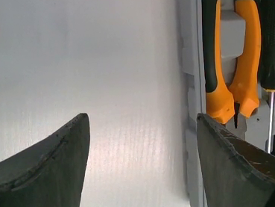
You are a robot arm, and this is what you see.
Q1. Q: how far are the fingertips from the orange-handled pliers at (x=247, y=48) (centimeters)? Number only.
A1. 12.2

